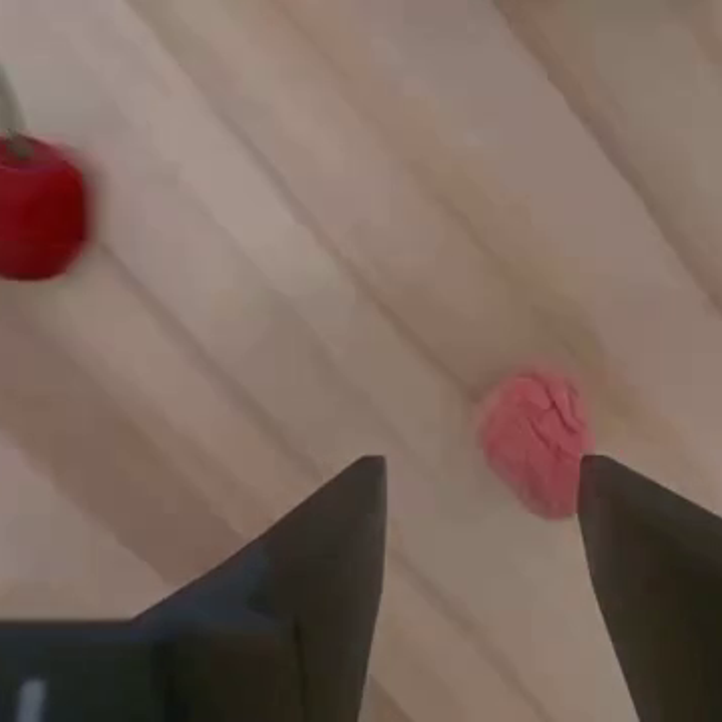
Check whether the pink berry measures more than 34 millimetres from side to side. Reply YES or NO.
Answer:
NO
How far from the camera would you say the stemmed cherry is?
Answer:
130 millimetres
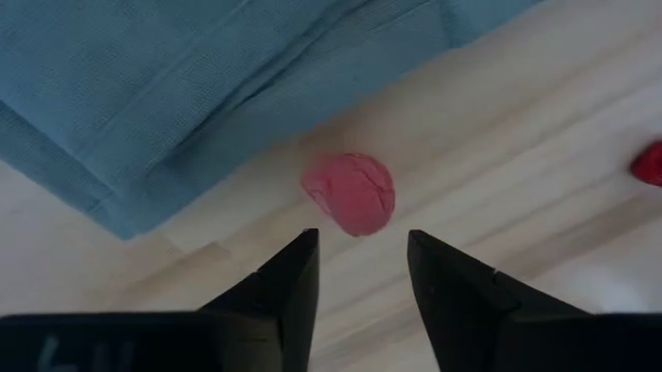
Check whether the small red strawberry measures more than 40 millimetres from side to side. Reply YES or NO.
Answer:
NO
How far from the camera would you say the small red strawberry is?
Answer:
98 millimetres
